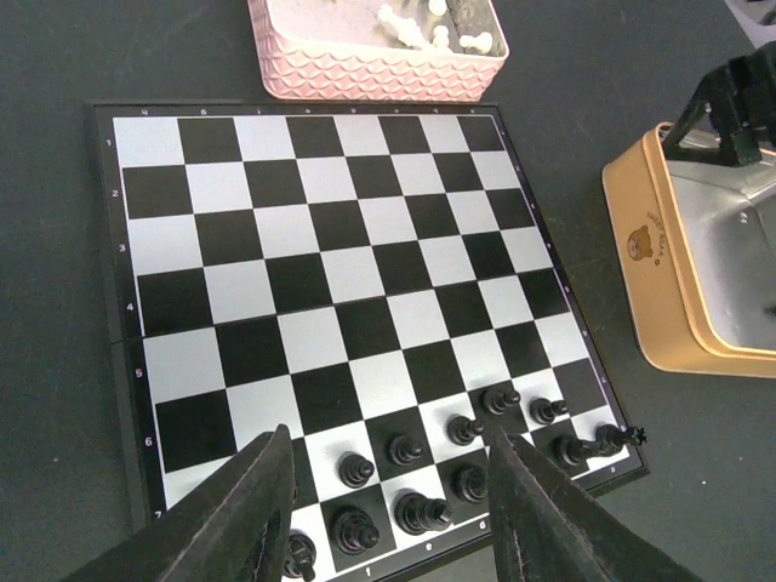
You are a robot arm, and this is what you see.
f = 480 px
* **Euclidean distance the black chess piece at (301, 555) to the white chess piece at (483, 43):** 14.1in.
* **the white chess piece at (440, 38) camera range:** 14.7in.
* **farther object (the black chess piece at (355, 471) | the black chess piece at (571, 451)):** The black chess piece at (571, 451).
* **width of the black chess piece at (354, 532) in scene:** 0.7in.
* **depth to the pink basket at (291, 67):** 11.7in.
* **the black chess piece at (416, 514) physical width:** 0.7in.
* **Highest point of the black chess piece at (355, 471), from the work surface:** 1.5in.
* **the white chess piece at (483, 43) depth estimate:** 14.1in.
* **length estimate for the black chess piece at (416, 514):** 1.1in.
